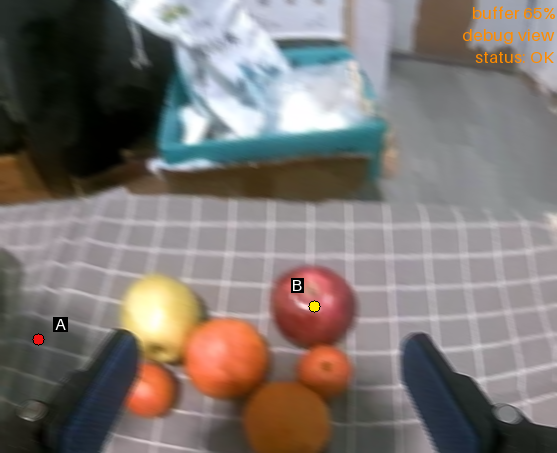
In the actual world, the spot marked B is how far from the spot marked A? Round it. 11 in
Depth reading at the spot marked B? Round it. 11 in
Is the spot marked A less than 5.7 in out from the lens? nope
